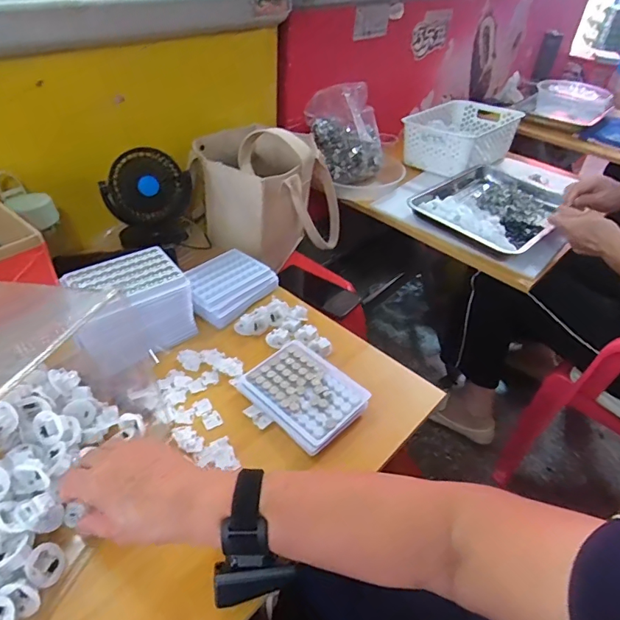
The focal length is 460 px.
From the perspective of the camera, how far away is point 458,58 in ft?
4.674

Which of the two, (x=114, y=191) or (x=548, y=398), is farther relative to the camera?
(x=548, y=398)

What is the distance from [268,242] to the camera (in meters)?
0.770

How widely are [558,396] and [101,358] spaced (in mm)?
868

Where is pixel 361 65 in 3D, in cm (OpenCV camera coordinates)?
(14.3, -68.6, 128.7)

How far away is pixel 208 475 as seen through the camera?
0.393 meters

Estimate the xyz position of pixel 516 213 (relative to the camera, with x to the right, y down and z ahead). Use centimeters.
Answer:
(45.8, -21.5, 101.9)

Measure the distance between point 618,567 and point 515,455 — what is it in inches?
33.76

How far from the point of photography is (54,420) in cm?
44.6

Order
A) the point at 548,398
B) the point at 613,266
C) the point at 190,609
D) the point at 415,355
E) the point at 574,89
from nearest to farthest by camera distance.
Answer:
the point at 190,609 → the point at 613,266 → the point at 548,398 → the point at 415,355 → the point at 574,89

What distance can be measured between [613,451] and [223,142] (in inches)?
46.83

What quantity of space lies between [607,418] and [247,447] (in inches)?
28.24

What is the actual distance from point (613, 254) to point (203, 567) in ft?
2.693

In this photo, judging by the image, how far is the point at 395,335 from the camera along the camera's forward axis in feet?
4.595

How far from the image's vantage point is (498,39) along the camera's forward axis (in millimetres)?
1528

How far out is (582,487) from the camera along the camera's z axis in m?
1.027

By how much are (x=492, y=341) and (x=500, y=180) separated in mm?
404

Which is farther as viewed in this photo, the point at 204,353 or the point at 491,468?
the point at 491,468

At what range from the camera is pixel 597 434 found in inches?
46.54

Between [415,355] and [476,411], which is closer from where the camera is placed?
[476,411]

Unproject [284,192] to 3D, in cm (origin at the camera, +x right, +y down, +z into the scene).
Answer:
(-4.1, -18.8, 73.3)

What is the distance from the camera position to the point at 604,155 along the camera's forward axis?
57.98 inches

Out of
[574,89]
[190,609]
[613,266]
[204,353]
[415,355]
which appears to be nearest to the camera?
[190,609]
